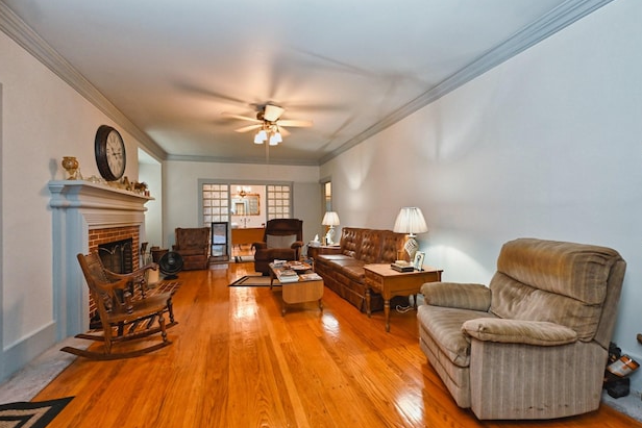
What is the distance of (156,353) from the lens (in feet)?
8.04

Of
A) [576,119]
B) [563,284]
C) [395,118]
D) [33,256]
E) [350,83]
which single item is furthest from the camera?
[395,118]

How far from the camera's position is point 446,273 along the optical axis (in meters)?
3.22

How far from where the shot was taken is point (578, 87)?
1.97 meters

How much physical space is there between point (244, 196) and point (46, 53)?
8406 millimetres

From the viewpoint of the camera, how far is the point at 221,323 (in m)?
3.15

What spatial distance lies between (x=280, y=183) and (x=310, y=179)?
0.83m

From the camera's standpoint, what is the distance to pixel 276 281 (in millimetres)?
4952

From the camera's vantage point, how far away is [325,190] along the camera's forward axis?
795 centimetres

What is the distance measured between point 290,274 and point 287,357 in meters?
1.23

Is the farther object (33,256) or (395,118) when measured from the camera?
(395,118)

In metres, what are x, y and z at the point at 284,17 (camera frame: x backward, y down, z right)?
(-2.10, -1.47, -0.28)

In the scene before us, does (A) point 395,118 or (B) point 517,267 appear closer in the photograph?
(B) point 517,267

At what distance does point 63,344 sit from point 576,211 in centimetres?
436

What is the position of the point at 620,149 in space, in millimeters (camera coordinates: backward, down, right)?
(-1770, -411, 1899)

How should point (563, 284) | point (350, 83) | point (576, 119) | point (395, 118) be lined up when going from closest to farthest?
point (563, 284)
point (576, 119)
point (350, 83)
point (395, 118)

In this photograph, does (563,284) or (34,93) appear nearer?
(563,284)

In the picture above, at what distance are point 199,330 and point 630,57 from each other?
4.03 meters

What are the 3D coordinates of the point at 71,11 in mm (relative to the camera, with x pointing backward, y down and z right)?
(-2058, -1464, -1805)

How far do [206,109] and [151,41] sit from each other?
62.1 inches

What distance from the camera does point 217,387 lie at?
1960 millimetres

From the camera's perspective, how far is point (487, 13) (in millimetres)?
2076

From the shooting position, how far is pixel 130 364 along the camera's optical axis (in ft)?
7.44
